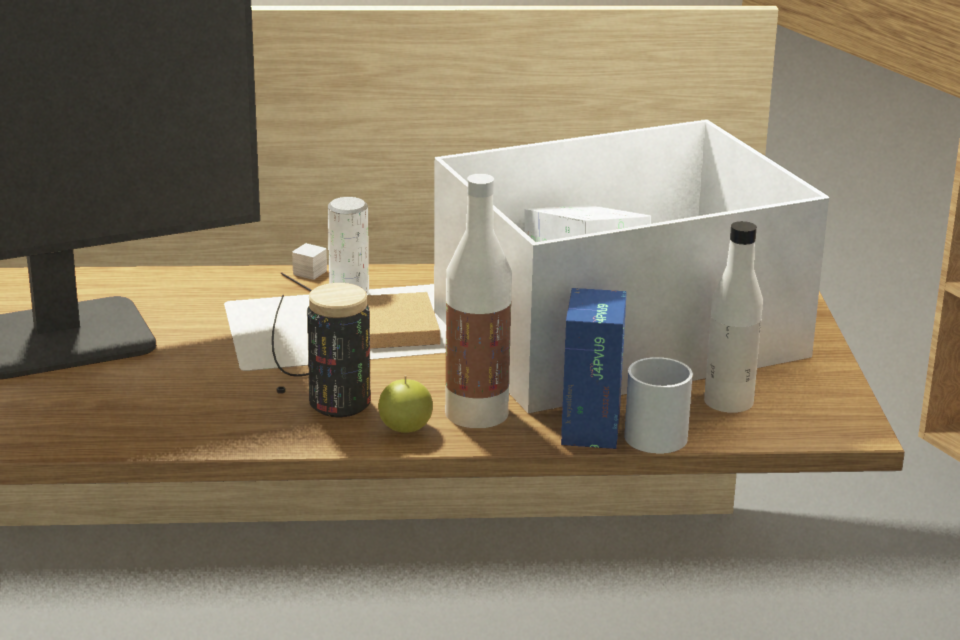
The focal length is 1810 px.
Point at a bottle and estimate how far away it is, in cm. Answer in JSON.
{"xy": [478, 317], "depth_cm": 207.4}
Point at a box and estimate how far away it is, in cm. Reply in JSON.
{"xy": [593, 367], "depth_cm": 205.5}
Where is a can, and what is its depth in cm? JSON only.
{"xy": [348, 242], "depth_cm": 239.9}
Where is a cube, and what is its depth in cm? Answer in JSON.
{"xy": [309, 261], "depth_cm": 249.7}
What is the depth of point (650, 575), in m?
3.006
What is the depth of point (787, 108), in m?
5.127
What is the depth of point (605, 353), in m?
2.045
